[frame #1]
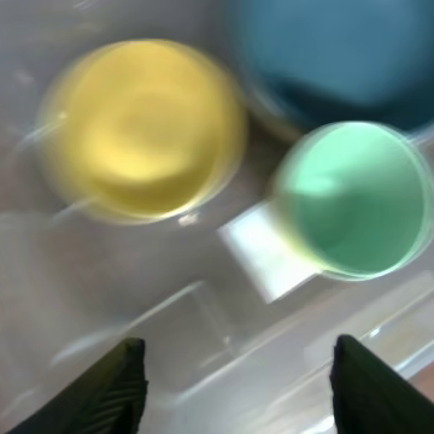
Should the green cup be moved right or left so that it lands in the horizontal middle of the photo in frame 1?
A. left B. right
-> A
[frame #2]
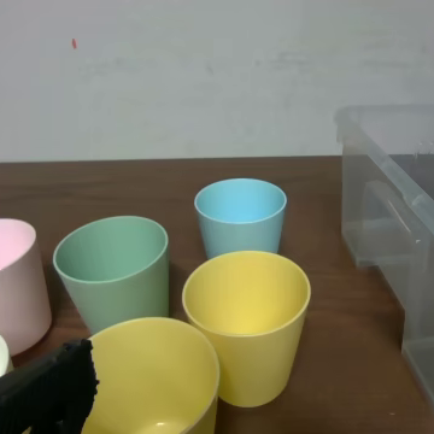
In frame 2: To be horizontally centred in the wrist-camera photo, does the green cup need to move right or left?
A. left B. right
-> B
